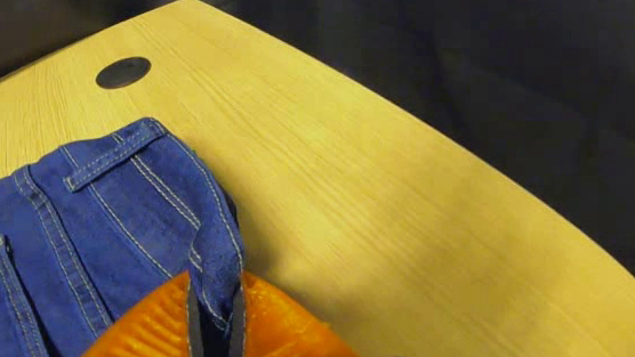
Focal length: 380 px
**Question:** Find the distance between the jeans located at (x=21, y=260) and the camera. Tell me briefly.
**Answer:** Maybe 14.9 cm.

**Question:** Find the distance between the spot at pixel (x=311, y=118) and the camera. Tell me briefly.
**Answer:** Maybe 23.9 cm.

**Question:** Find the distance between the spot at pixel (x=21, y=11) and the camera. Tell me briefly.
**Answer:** Maybe 25.8 cm.

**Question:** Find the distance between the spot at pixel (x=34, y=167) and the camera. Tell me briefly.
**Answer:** Maybe 19.1 cm.

